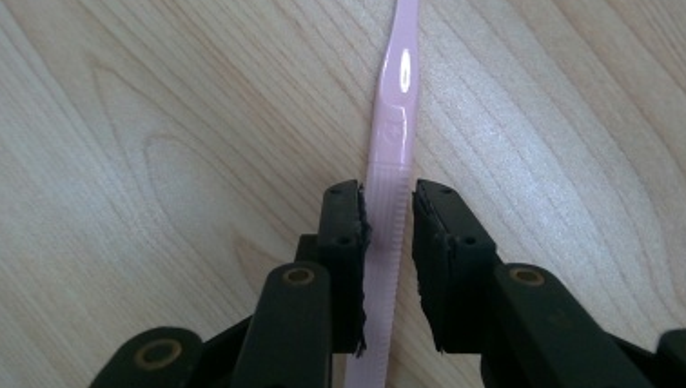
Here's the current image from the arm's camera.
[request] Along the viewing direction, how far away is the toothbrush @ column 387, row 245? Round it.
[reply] 10cm
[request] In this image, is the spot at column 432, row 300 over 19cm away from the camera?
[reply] no
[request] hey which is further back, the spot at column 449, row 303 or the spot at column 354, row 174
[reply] the spot at column 354, row 174
